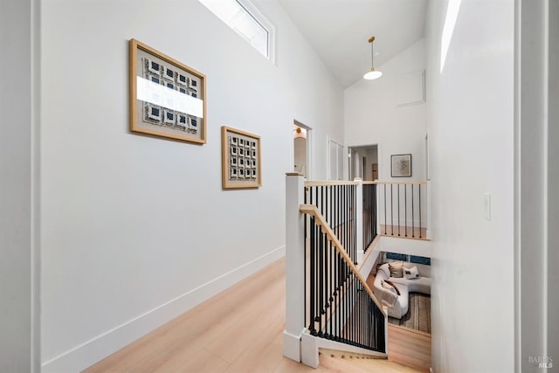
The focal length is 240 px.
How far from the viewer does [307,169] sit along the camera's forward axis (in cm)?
461

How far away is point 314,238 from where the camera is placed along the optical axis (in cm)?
169

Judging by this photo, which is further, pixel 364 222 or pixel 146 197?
pixel 364 222

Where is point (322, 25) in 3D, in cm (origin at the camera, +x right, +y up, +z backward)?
(76, 281, -425)

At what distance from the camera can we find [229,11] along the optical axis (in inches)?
110

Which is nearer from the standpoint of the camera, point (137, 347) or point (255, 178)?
point (137, 347)

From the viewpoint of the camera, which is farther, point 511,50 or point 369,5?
point 369,5

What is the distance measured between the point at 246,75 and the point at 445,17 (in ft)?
6.60

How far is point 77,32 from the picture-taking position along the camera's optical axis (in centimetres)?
143

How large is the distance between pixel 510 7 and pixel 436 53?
3.01 m

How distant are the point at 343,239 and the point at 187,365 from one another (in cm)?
207

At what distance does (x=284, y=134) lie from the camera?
12.1 feet

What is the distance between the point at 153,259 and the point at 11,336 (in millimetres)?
1522

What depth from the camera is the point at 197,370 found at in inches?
56.4

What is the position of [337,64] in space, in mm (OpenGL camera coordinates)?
(1317, 2773, -5504)

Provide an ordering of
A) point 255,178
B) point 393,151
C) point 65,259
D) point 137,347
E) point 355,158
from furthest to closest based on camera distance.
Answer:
point 355,158 > point 393,151 > point 255,178 > point 137,347 > point 65,259

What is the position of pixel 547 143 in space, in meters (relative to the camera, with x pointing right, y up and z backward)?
(0.62, 0.10, -0.57)

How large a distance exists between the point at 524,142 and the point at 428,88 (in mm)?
5033

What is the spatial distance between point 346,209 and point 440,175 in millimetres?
1089

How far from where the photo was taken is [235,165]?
2666mm

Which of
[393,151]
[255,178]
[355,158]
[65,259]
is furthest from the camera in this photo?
[355,158]

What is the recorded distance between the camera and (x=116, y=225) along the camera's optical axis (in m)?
1.62

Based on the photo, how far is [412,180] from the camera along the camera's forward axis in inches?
233
